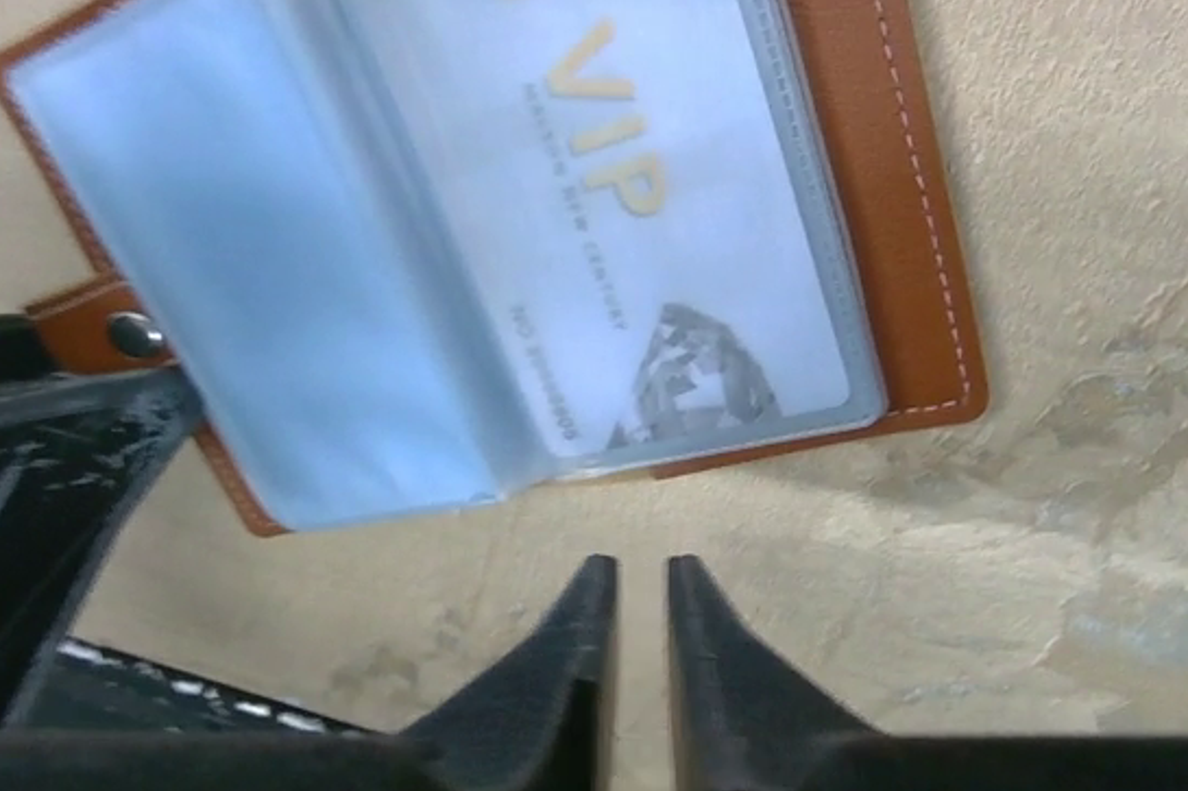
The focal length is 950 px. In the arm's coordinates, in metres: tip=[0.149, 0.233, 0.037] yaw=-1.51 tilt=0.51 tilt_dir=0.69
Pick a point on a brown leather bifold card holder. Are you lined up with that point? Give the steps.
Brown leather bifold card holder: pixel (700, 391)
Spot straight below the gripper: (694, 487)
Gap right in the picture ≈ 0.005 m
Gap up in the picture ≈ 0.025 m
Picture right, in the arm's axes = (cos(yaw), sin(yaw)) = (cos(-1.51), sin(-1.51)) = (0.061, -0.998)
Picture up, in the arm's axes = (-sin(yaw), cos(yaw)) = (0.998, 0.061)
Move = gap right × picture right + gap up × picture up = 0.005 × (0.061, -0.998) + 0.025 × (0.998, 0.061) = (0.025, -0.003) m
Target = tip + move = (0.149, 0.233) + (0.025, -0.003) = (0.174, 0.230) m
Length of the move = √(0.025² + (-0.003)²) = 0.025 m
Lined up (within 0.02 m)? 0.025 ≥ 0.02, so no
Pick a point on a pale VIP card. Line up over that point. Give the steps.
Pale VIP card: pixel (567, 59)
Spot straight below the gripper: (694, 487)
Gap right in the picture ≈ -0.016 m
Gap up in the picture ≈ 0.073 m
Picture right, in the arm's axes = (cos(yaw), sin(yaw)) = (cos(-1.51), sin(-1.51)) = (0.061, -0.998)
Picture up, in the arm's axes = (-sin(yaw), cos(yaw)) = (0.998, 0.061)
Move = gap right × picture right + gap up × picture up = -0.016 × (0.061, -0.998) + 0.073 × (0.998, 0.061) = (0.072, 0.020) m
Target = tip + move = (0.149, 0.233) + (0.072, 0.020) = (0.221, 0.253) m
Length of the move = √(0.072² + 0.020²) = 0.075 m
Already lined up (within 0.02 m)? 0.075 ≥ 0.02, so no
